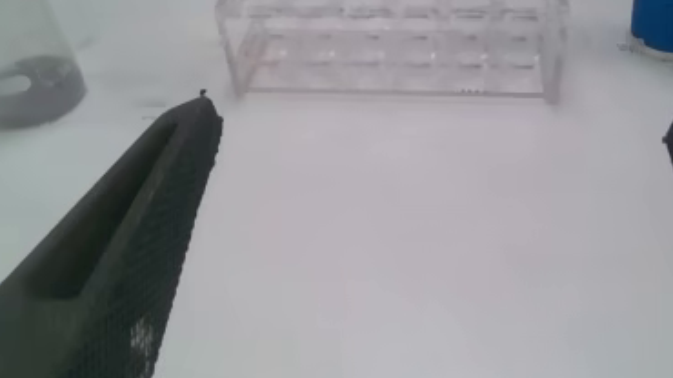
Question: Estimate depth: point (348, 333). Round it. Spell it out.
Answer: thirty centimetres

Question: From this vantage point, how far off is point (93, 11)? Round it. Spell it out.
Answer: fifty-seven centimetres

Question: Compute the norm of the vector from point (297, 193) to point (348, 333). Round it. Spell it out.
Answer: ten centimetres

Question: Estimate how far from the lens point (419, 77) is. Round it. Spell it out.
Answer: forty-three centimetres

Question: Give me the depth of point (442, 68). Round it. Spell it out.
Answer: forty-two centimetres

